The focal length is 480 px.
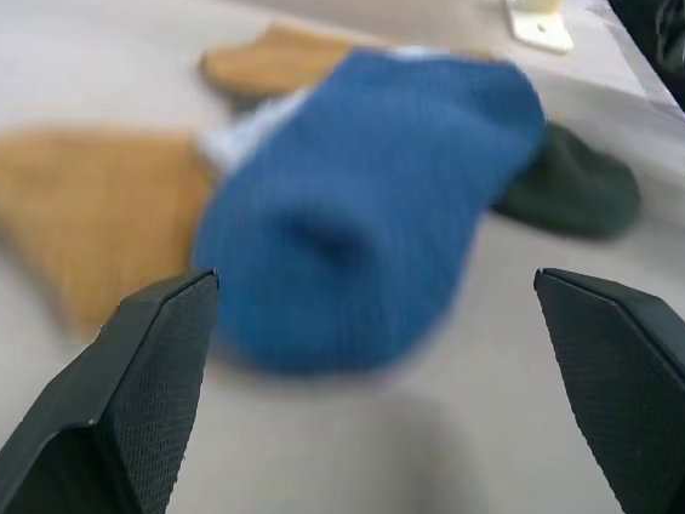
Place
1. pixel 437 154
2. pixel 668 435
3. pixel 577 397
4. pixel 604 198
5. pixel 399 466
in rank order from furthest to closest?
1. pixel 604 198
2. pixel 437 154
3. pixel 399 466
4. pixel 577 397
5. pixel 668 435

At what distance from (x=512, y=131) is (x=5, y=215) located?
17.5 cm

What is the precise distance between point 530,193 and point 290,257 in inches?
4.63

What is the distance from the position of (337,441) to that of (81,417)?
0.068 m

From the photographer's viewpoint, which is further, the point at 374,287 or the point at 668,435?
the point at 374,287

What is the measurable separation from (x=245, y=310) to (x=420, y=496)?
0.060m

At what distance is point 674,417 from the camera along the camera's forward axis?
6.2cm

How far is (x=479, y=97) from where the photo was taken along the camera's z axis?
0.192m

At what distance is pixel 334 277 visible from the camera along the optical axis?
0.404 ft

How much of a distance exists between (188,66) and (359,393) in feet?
0.625

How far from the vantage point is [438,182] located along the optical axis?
5.90 inches

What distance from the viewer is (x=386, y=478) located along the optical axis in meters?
0.108

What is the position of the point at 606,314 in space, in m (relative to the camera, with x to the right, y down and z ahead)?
(0.043, 0.009, 0.077)

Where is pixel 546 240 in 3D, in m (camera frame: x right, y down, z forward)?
(0.078, -0.006, 0.182)

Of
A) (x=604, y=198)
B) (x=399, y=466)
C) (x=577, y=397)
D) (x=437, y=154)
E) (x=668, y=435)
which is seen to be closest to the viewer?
(x=668, y=435)

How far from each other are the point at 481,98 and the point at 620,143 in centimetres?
12.2

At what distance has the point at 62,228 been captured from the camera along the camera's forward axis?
0.438 ft

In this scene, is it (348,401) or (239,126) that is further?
(239,126)

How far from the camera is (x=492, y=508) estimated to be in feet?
0.350

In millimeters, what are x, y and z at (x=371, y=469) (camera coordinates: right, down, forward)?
(7, 48, 109)

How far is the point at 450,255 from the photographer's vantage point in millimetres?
136

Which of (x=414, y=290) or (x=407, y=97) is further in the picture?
(x=407, y=97)

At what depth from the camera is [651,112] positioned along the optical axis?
12.56 inches
